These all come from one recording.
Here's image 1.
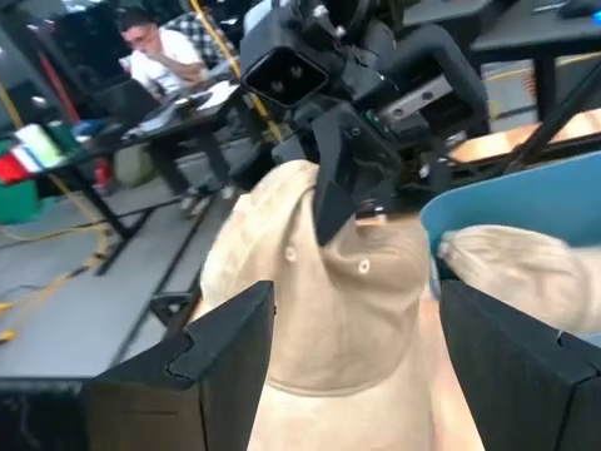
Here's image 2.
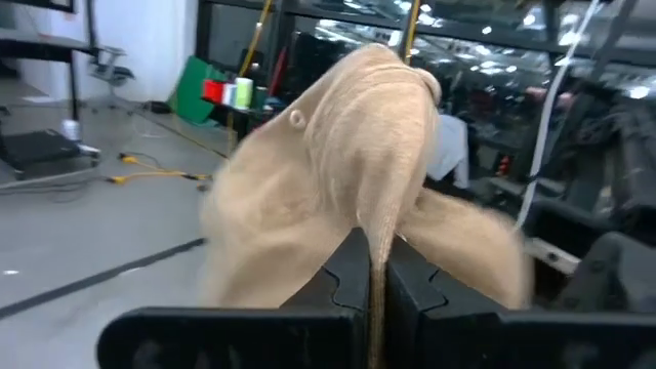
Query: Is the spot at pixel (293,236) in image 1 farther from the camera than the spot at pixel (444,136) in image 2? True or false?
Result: False.
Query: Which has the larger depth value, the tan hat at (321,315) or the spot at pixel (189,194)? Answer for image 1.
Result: spot at pixel (189,194)
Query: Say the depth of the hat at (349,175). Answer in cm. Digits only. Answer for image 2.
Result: 12
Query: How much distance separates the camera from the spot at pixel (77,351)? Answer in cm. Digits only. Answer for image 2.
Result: 137
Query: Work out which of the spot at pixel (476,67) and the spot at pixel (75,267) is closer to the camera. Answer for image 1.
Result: spot at pixel (476,67)
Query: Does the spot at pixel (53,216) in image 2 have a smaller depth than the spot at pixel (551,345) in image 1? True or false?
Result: False.
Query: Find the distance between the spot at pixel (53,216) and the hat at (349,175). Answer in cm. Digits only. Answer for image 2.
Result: 279
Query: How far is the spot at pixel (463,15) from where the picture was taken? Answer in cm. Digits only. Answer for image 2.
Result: 315
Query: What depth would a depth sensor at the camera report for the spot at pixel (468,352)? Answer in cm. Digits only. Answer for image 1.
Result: 9
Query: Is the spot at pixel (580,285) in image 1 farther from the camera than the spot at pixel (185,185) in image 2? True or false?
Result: False.
